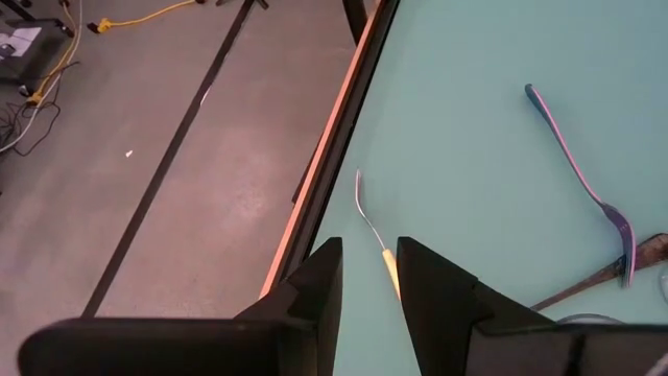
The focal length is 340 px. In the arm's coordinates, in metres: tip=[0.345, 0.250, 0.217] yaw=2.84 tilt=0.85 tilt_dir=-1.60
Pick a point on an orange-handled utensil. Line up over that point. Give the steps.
Orange-handled utensil: pixel (388, 265)
Where the gripper would land: (422, 318)
Gap right in the picture ≈ -0.025 m
Gap up in the picture ≈ 0.046 m
Picture right, in the arm's axes = (cos(yaw), sin(yaw)) = (cos(2.84), sin(2.84)) = (-0.955, 0.297)
Picture up, in the arm's axes = (-sin(yaw), cos(yaw)) = (-0.297, -0.955)
Move = gap right * picture right + gap up * picture up = -0.025 * (-0.955, 0.297) + 0.046 * (-0.297, -0.955) = (0.010, -0.051) m
Goal = tip + move = (0.345, 0.250) + (0.010, -0.051) = (0.355, 0.199) m
Length of the move = sqrt(0.010^2 + (-0.051)^2) = 0.052 m
Lined up already (within 0.02 m)? 0.052 >= 0.02, so no
